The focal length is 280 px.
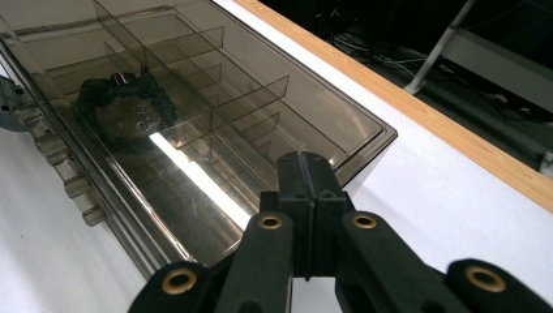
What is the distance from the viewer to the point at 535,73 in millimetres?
1266

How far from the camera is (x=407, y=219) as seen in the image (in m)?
0.244

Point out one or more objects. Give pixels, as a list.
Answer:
- bracelet (127, 104)

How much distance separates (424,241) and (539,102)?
158.2 cm

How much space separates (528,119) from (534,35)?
515mm

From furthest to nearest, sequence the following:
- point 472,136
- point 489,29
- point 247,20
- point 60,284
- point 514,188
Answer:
point 489,29 > point 247,20 > point 472,136 > point 514,188 > point 60,284

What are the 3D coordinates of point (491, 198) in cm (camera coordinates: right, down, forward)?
(21.4, 4.1, 27.9)

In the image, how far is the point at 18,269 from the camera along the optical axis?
6.64 inches

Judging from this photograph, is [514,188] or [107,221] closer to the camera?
[107,221]

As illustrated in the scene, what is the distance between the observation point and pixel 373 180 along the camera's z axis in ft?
0.868

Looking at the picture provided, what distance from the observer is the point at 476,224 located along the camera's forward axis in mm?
255

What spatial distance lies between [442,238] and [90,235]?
271 millimetres

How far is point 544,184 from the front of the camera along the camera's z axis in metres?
0.339

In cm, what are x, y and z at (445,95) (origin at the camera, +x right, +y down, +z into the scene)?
(100.7, -36.4, 166.5)

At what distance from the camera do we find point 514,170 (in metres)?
0.344

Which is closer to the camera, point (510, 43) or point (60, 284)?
point (60, 284)

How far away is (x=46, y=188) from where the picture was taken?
7.96 inches

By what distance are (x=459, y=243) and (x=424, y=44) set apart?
187.5cm
